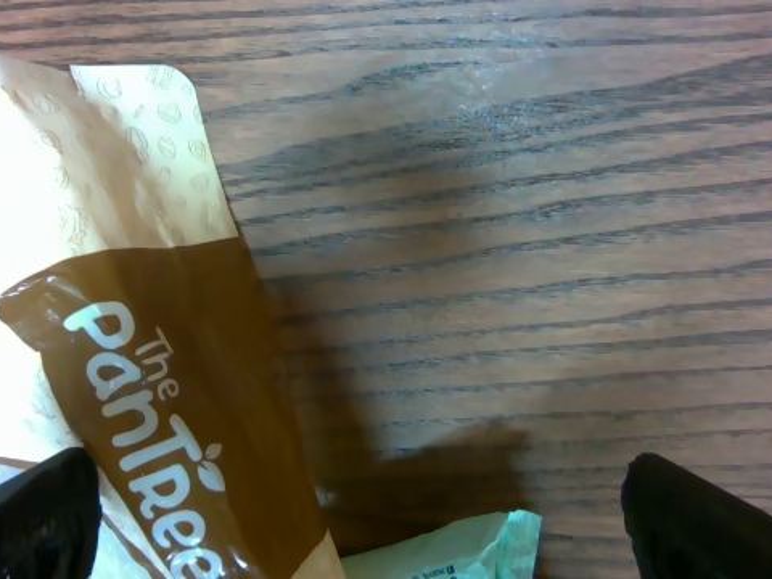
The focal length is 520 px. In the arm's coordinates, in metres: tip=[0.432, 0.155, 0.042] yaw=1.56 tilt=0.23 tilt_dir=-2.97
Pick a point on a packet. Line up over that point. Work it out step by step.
Packet: pixel (69, 322)
Spot straight below the gripper: (383, 381)
Offset right in the image: about -0.051 m
Offset up in the image: about 0.029 m
Image right, in the arm's axes = (cos(yaw), sin(yaw)) = (cos(1.56), sin(1.56)) = (0.011, 1.000)
Image up, in the arm's axes = (-sin(yaw), cos(yaw)) = (-1.000, 0.011)
Move = offset right * image right + offset up * image up = -0.051 * (0.011, 1.000) + 0.029 * (-1.000, 0.011) = (-0.030, -0.051) m
Goal = tip + move = (0.432, 0.155) + (-0.030, -0.051) = (0.402, 0.104) m
Distance to move = sqrt((-0.030)^2 + (-0.051)^2) = 0.059 m
Lined up before the move (within 0.02 m)? 0.059 >= 0.02, so no
